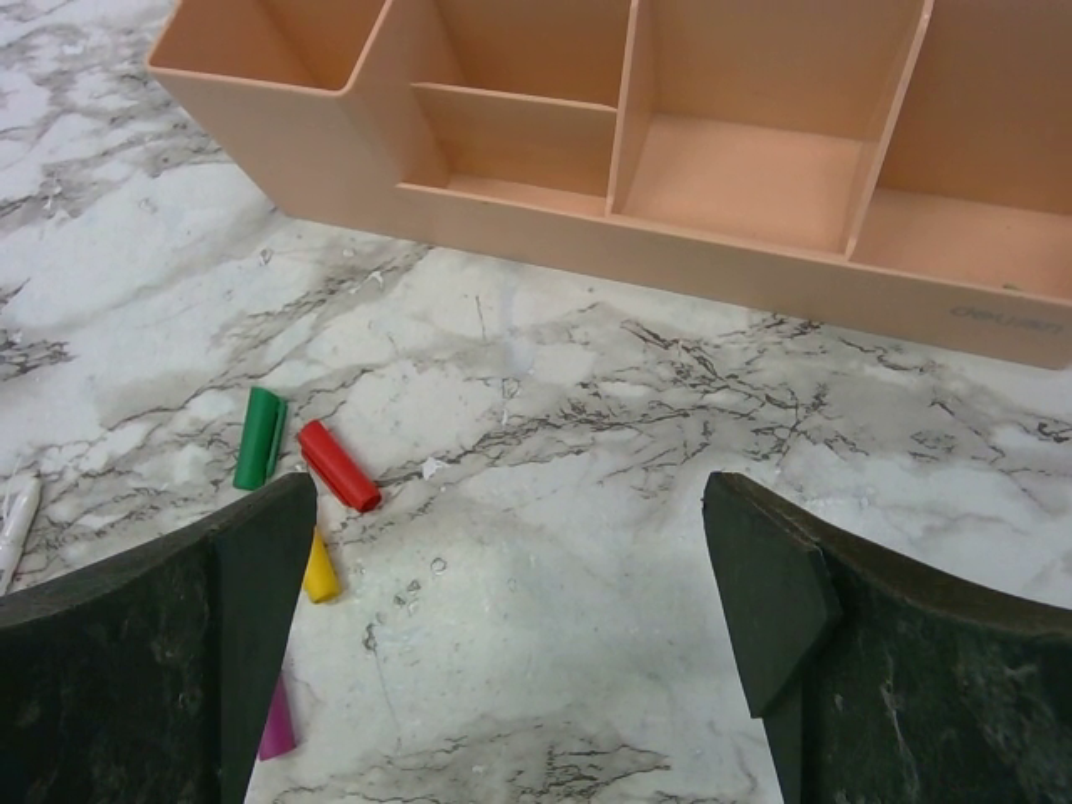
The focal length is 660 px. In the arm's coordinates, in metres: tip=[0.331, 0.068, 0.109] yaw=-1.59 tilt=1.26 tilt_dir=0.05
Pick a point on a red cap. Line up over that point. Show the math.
Red cap: at (322, 451)
Spot straight below the gripper: (569, 549)
Error right in the image ≈ -0.093 m
Error up in the image ≈ 0.039 m
Image right, in the arm's axes = (cos(yaw), sin(yaw)) = (cos(-1.59), sin(-1.59)) = (-0.019, -1.000)
Image up, in the arm's axes = (-sin(yaw), cos(yaw)) = (1.000, -0.019)
Move = error right · image right + error up · image up = -0.093 · (-0.019, -1.000) + 0.039 · (1.000, -0.019) = (0.041, 0.092) m
New position = tip + move = (0.331, 0.068) + (0.041, 0.092) = (0.372, 0.160) m
Distance to move = √(0.041² + 0.092²) = 0.101 m
Lined up already (within 0.02 m)? 0.101 ≥ 0.02, so no
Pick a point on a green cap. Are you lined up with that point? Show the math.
Green cap: at (265, 411)
Spot straight below the gripper: (569, 549)
Error right in the image ≈ -0.120 m
Error up in the image ≈ 0.058 m
Image right, in the arm's axes = (cos(yaw), sin(yaw)) = (cos(-1.59), sin(-1.59)) = (-0.019, -1.000)
Image up, in the arm's axes = (-sin(yaw), cos(yaw)) = (1.000, -0.019)
Move = error right · image right + error up · image up = -0.120 · (-0.019, -1.000) + 0.058 · (1.000, -0.019) = (0.060, 0.119) m
New position = tip + move = (0.331, 0.068) + (0.060, 0.119) = (0.391, 0.187) m
Distance to move = √(0.060² + 0.119²) = 0.133 m
Lined up (within 0.02 m)? 0.133 ≥ 0.02, so no
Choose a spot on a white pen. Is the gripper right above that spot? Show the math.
White pen: at (20, 515)
Spot straight below the gripper: (569, 549)
Error right in the image ≈ -0.236 m
Error up in the image ≈ 0.023 m
Image right, in the arm's axes = (cos(yaw), sin(yaw)) = (cos(-1.59), sin(-1.59)) = (-0.019, -1.000)
Image up, in the arm's axes = (-sin(yaw), cos(yaw)) = (1.000, -0.019)
Move = error right · image right + error up · image up = -0.236 · (-0.019, -1.000) + 0.023 · (1.000, -0.019) = (0.027, 0.236) m
New position = tip + move = (0.331, 0.068) + (0.027, 0.236) = (0.358, 0.304) m
Distance to move = √(0.027² + 0.236²) = 0.238 m
Lined up (within 0.02 m)? 0.238 ≥ 0.02, so no
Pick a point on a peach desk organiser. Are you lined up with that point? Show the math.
Peach desk organiser: at (850, 163)
Spot straight below the gripper: (569, 549)
Error right in the image ≈ 0.110 m
Error up in the image ≈ 0.127 m
Image right, in the arm's axes = (cos(yaw), sin(yaw)) = (cos(-1.59), sin(-1.59)) = (-0.019, -1.000)
Image up, in the arm's axes = (-sin(yaw), cos(yaw)) = (1.000, -0.019)
Move = error right · image right + error up · image up = 0.110 · (-0.019, -1.000) + 0.127 · (1.000, -0.019) = (0.125, -0.112) m
New position = tip + move = (0.331, 0.068) + (0.125, -0.112) = (0.456, -0.044) m
Distance to move = √(0.125² + (-0.112)²) = 0.168 m
Lined up (within 0.02 m)? 0.168 ≥ 0.02, so no
